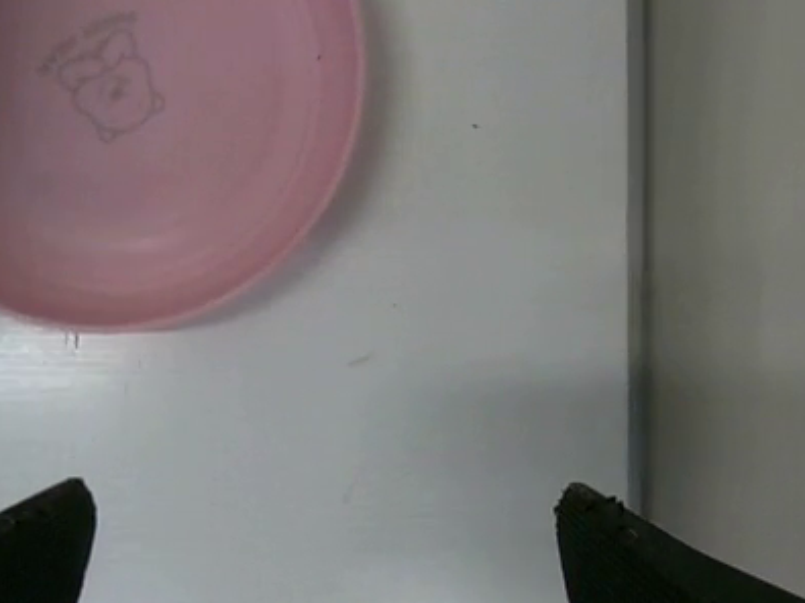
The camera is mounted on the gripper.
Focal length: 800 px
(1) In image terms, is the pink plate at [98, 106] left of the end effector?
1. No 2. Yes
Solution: 2
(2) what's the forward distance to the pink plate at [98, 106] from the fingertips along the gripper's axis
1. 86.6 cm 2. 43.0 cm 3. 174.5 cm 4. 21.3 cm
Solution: 4
